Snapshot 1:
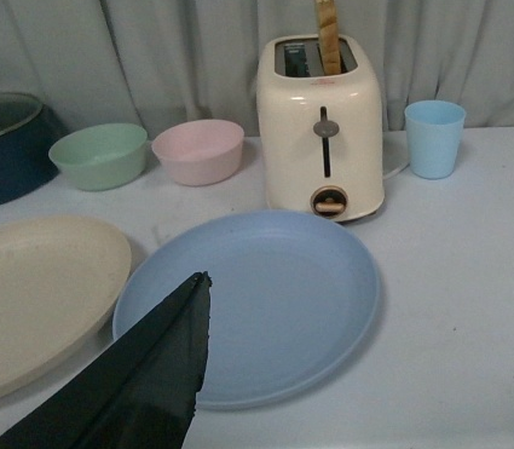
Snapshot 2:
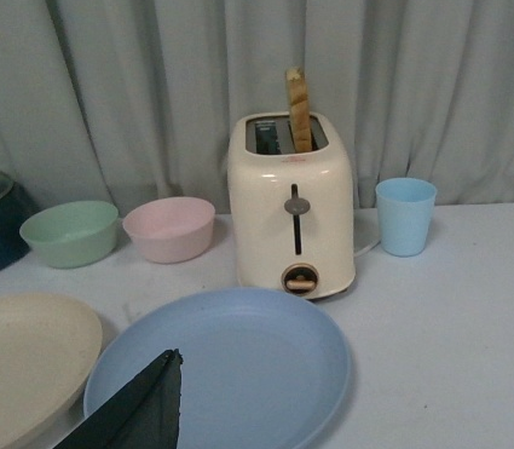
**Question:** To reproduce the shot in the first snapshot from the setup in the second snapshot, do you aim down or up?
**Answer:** down

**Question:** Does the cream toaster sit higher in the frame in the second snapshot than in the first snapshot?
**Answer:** no

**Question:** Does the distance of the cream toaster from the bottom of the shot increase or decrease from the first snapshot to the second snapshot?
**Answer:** decrease

